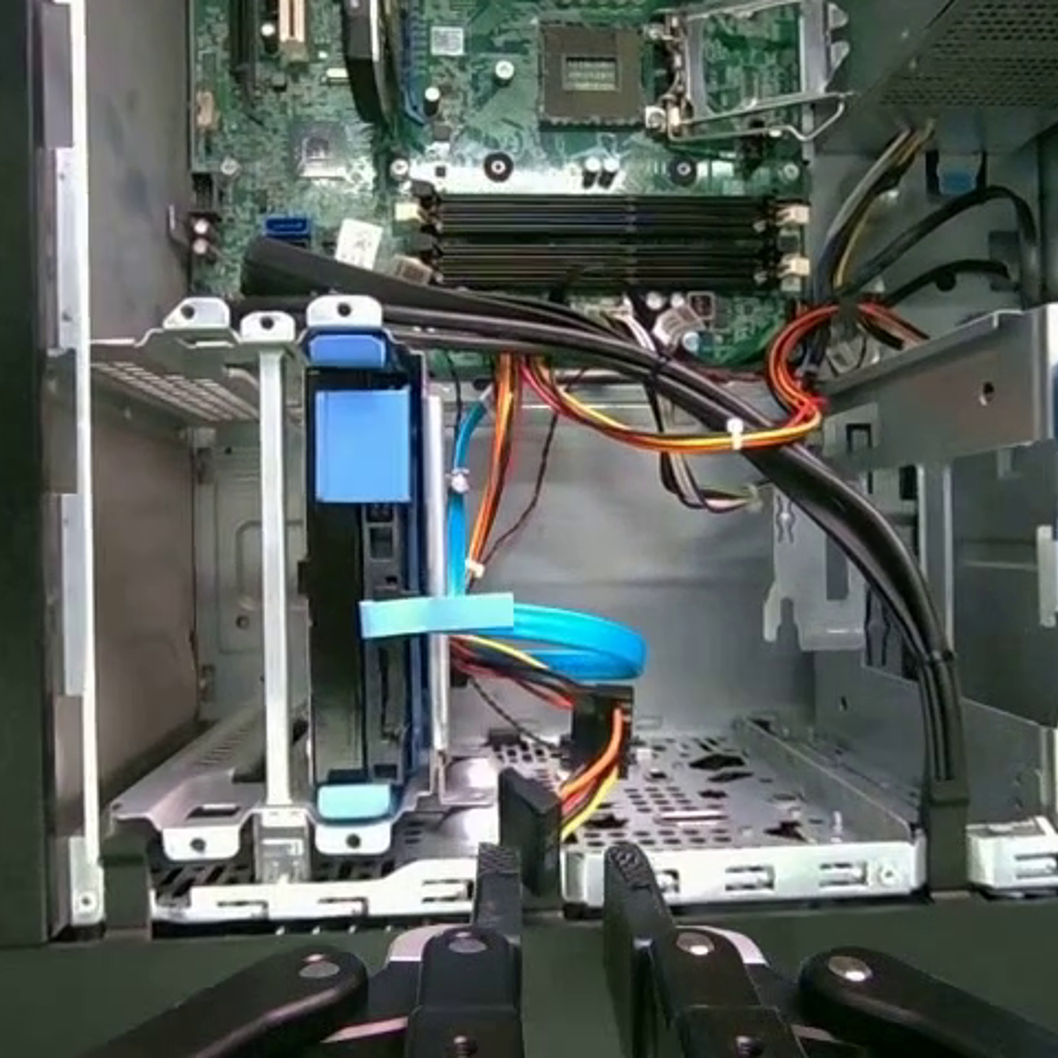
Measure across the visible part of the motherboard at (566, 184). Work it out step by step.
Real size ≈ 24.4 cm
Endpoints: (192, 184), (805, 184)
Size in the image = 805 − 192 = 613 px
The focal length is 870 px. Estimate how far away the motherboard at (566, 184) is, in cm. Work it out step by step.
Depth = focal length × real size / size in the image = 870 × 24.4 / 613 = 34.6 cm
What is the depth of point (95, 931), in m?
0.190
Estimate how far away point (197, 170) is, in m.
0.340
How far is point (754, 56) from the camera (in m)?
0.353
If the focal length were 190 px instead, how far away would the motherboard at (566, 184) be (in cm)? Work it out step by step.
Depth = focal length × real size / size in the image = 190 × 24.4 / 613 = 7.6 cm
